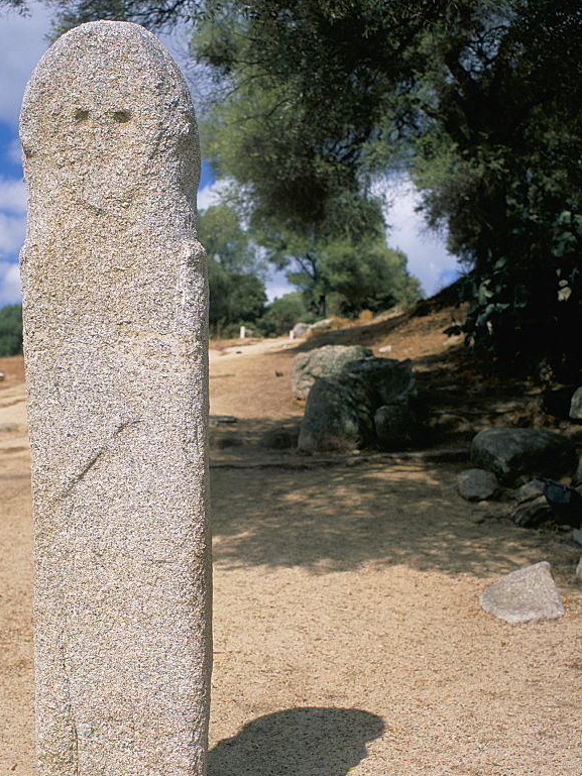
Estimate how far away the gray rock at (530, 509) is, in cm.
703.5
